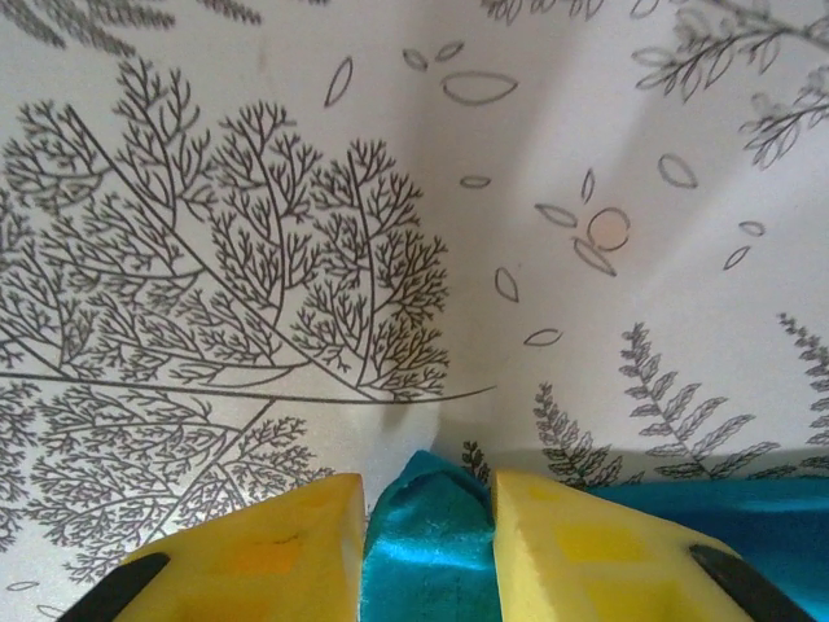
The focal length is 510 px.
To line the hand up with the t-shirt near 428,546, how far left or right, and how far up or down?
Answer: left 0.0 inches / down 0.4 inches
